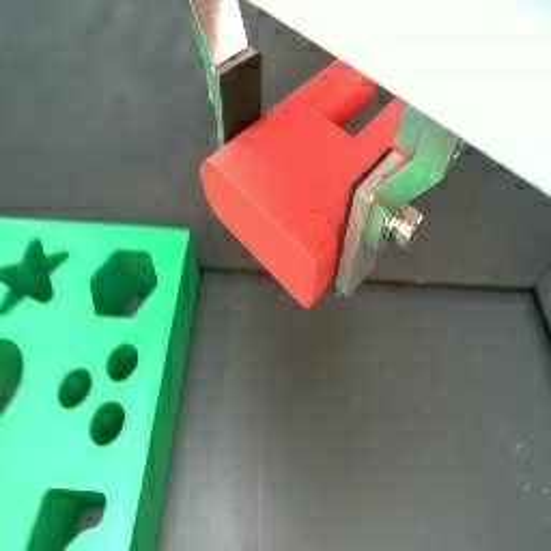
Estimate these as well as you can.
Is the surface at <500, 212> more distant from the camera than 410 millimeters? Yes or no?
No.
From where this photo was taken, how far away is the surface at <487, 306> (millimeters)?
311 millimeters or so.
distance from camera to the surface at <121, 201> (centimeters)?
It's about 31.2 centimeters away.
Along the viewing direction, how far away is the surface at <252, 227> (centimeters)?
14.5 centimeters, roughly.
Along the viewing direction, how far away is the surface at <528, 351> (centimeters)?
29.1 centimeters from the camera.
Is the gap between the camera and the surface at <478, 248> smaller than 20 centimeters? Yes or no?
No.
